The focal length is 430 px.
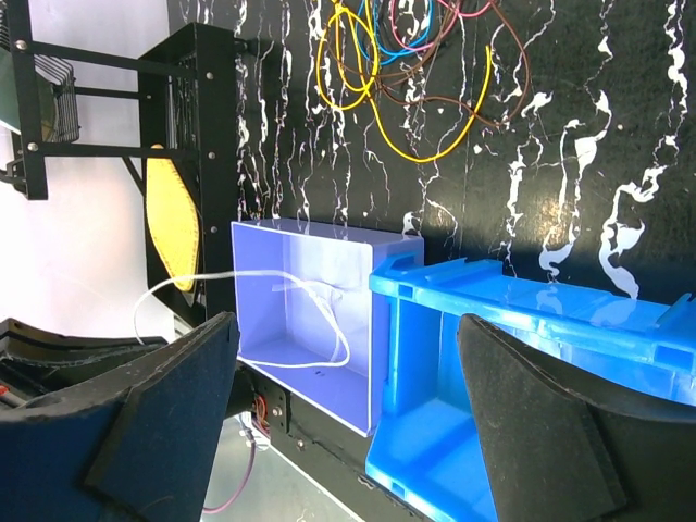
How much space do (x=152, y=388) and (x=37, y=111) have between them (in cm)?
47.3

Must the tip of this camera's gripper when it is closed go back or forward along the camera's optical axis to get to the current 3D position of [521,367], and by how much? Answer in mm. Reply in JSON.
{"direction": "back", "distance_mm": 55}

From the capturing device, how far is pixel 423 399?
38.1cm

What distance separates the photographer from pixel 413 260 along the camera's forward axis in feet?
1.197

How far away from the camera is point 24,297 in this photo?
703mm

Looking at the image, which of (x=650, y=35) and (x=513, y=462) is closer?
(x=513, y=462)

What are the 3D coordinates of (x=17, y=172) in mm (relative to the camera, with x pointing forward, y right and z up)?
(450, -357, 100)

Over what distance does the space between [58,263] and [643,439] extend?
0.847 meters

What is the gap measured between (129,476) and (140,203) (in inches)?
31.39

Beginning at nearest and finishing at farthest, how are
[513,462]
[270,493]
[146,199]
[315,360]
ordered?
[513,462]
[315,360]
[270,493]
[146,199]

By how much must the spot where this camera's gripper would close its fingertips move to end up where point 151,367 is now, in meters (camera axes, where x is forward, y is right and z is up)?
(-0.055, -0.043, -0.003)

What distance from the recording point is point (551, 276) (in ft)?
0.999

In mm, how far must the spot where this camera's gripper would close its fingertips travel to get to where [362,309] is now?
299

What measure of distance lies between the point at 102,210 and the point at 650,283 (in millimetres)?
792

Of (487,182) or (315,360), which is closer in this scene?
(487,182)

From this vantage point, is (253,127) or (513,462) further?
(253,127)

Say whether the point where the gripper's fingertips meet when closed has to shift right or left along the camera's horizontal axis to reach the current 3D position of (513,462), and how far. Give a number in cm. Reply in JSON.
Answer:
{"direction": "right", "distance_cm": 3.9}

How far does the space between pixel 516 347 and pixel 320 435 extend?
482mm

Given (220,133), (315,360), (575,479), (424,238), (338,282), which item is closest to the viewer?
(575,479)

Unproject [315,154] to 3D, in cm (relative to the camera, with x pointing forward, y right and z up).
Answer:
(47.6, -4.1, 12.4)

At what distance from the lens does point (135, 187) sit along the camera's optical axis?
0.766m

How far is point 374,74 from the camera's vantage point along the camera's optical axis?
39.0cm

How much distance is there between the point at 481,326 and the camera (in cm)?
12.5

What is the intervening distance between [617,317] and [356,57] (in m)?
0.328

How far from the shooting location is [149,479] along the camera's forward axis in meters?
0.083

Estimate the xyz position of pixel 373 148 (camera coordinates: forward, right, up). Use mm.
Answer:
(412, 21, 113)

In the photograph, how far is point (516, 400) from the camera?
0.319ft
